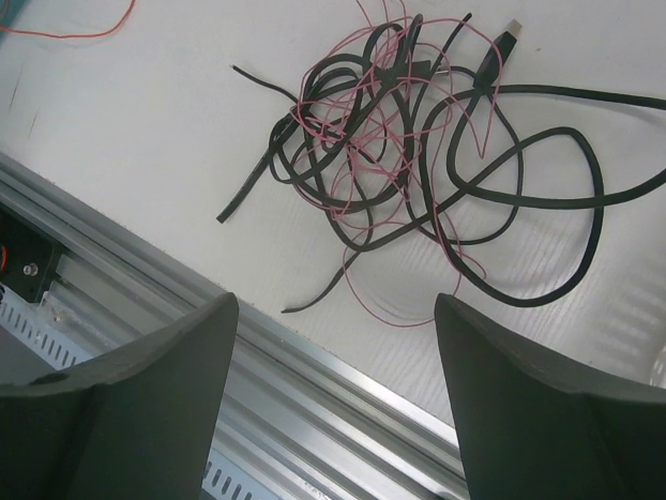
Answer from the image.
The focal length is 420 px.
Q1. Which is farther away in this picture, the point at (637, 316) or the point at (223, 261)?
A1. The point at (223, 261)

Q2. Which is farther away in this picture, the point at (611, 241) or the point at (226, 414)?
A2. The point at (226, 414)

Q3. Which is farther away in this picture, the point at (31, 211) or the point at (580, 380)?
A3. The point at (31, 211)

